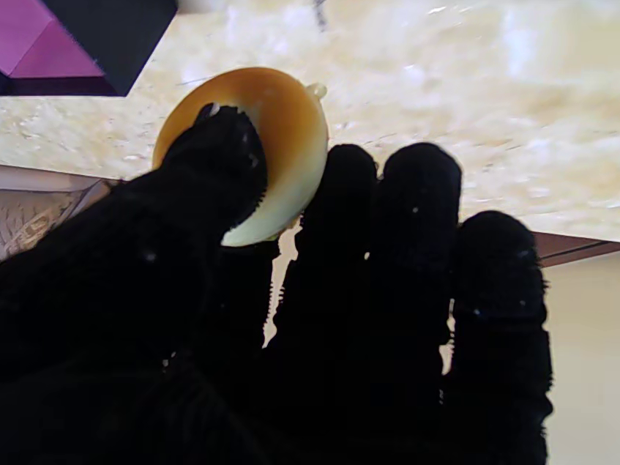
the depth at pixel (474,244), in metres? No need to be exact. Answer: 0.11 m
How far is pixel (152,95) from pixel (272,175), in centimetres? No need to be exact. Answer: 29 cm
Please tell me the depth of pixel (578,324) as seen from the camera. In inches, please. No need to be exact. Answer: 13 in
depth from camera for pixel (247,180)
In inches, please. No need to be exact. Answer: 3 in
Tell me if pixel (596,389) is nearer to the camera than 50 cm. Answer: yes
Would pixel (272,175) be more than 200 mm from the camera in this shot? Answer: no
